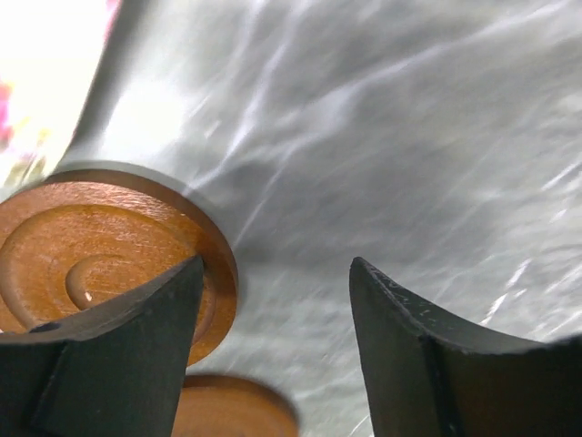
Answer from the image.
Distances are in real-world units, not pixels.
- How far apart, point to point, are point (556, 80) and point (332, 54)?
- approximately 8.4 cm
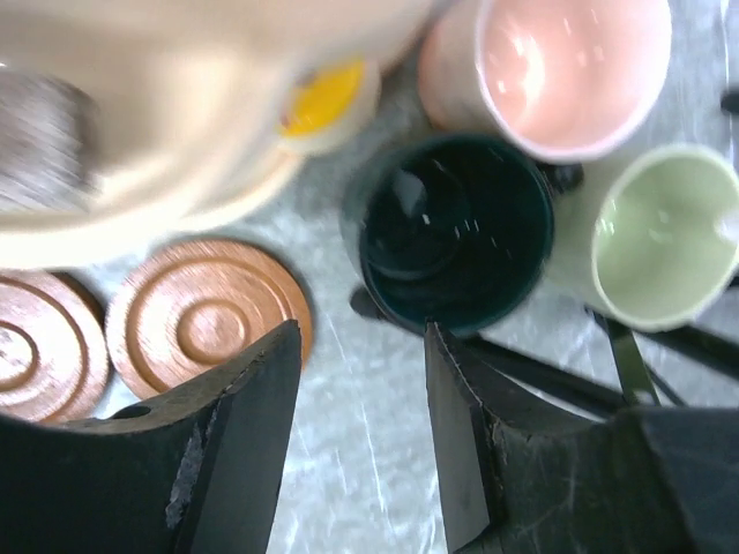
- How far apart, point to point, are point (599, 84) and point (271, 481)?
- approximately 21.8 cm
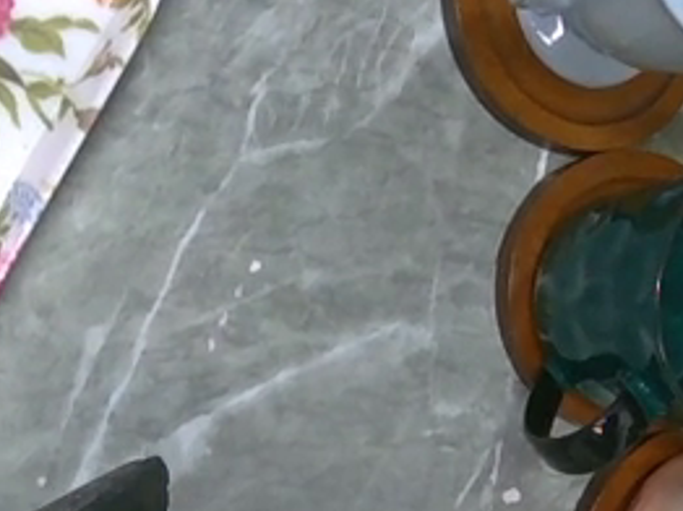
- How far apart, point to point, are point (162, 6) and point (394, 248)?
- approximately 10.8 cm
